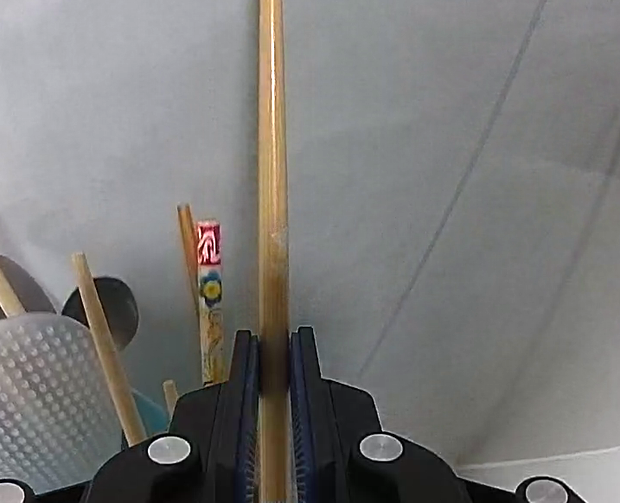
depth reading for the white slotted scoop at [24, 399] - 14.4 cm.
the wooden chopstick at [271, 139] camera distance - 13.7 cm.
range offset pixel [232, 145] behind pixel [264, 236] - 3.4 cm.
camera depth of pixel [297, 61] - 15.2 cm.
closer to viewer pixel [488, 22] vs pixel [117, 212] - Pixel [488, 22].
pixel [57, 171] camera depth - 16.7 cm.
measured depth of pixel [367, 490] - 7.6 cm.
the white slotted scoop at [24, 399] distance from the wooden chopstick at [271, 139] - 10.9 cm.
